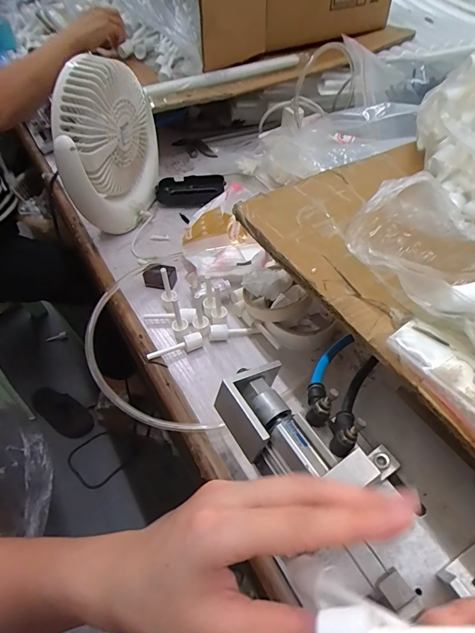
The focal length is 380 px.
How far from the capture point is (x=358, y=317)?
0.285 m

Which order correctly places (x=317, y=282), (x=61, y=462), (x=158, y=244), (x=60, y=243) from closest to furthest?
(x=317, y=282)
(x=158, y=244)
(x=60, y=243)
(x=61, y=462)

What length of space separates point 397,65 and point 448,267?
614mm

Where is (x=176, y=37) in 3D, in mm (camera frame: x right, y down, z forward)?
(-97, -444, 602)

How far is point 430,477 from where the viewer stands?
0.948ft

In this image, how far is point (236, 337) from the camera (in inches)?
17.82

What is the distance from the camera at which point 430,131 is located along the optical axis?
372mm

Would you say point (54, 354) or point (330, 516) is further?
point (54, 354)

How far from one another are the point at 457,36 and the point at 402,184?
30.00 inches

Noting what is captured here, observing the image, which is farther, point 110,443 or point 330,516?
point 110,443

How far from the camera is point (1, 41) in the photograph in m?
1.105

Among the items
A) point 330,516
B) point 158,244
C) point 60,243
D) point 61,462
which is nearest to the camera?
point 330,516

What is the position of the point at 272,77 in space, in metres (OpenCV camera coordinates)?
(0.064, -0.438, 0.695)

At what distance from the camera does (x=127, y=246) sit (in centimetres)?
56.5

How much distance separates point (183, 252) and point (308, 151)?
25.9cm

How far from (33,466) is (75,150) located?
550 mm

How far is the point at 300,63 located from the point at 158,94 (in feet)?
0.922

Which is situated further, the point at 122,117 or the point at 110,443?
the point at 110,443

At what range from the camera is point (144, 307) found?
0.501m

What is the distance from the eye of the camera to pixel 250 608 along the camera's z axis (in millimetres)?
168

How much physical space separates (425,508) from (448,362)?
0.400ft

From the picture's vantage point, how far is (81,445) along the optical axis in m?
1.106

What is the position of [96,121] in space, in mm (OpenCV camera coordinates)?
(-171, -237, 461)
